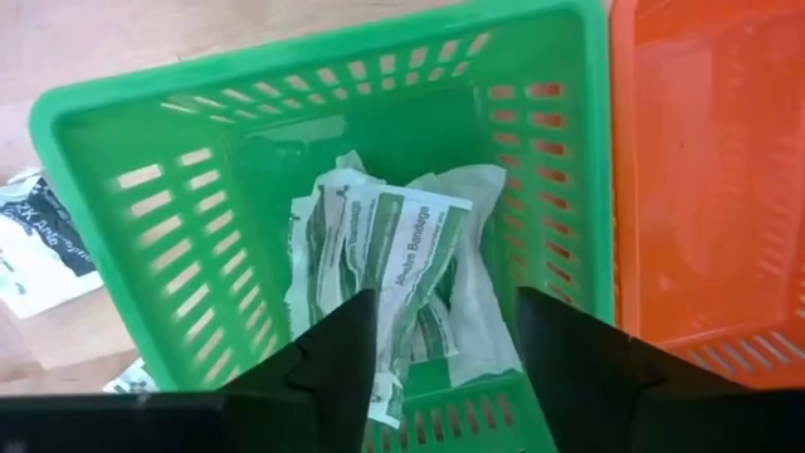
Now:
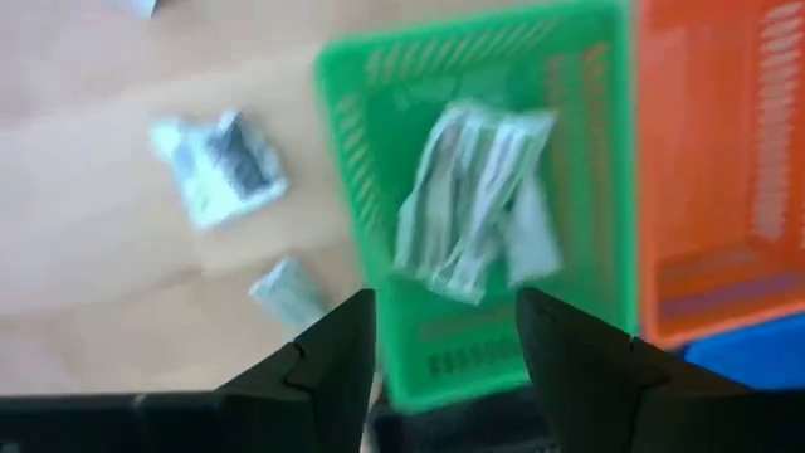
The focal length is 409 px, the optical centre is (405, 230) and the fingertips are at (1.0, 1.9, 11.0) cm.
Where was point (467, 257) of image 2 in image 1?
[379, 369]
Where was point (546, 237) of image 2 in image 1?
[500, 330]
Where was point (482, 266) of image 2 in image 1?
[403, 375]
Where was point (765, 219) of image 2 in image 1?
out of view
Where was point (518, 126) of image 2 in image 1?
[441, 194]
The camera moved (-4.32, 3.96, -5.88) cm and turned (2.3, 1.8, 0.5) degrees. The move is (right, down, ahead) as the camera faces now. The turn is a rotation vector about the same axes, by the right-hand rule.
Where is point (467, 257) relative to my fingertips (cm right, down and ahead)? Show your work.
Match in image 1: (379, 369)
Lens distortion: small
Without the rotation = (379, 369) rotated by (-2.3, -1.8, -0.5) degrees = (367, 388)
Disparity in y = 388 - 257 = 131 px
Pixels from centre = 388 - 230 = 158 px
Depth = (focal length × move down - pixels from centre × move ahead) / disparity = (409 × 3.96 - 158 × (-5.88)) / 131 = (1619.64 - (-929.04)) / 131 = 2548.68 / 131 = 19.5 cm
Right of the camera = (x - centre x) × depth / focal length = (467 - 405) × 19.5 / 409 = 3.0 cm
Down from the camera = (y - centre y) × depth / focal length = (257 - 230) × 19.5 / 409 = 1.3 cm
From the fingertips = (right, down, depth) - fingertips = (3.0, 1.3, 19.5) - (1.0, 1.9, 11.0) = (2.0, -0.6, 8.5) cm
Would closing now pinch that exact spot? no
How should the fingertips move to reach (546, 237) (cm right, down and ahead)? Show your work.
Match in image 1: (500, 330)
Lens distortion: small
Without the rotation = (500, 330) rotated by (-2.3, -1.8, -0.5) degrees = (488, 346)
Disparity in y = 346 - 237 = 109 px
Pixels from centre = 346 - 230 = 116 px
Depth = (focal length × move down - pixels from centre × move ahead) / disparity = (409 × 3.96 - 116 × (-5.88)) / 109 = (1619.64 - (-682.08)) / 109 = 2301.72 / 109 = 21.1 cm
Right of the camera = (x - centre x) × depth / focal length = (546 - 405) × 21.1 / 409 = 7.3 cm
Down from the camera = (y - centre y) × depth / focal length = (237 - 230) × 21.1 / 409 = 0.4 cm
From the fingertips = (right, down, depth) - fingertips = (7.3, 0.4, 21.1) - (1.0, 1.9, 11.0) = (6.3, -1.5, 10.1) cm
Would closing now pinch that exact spot? no
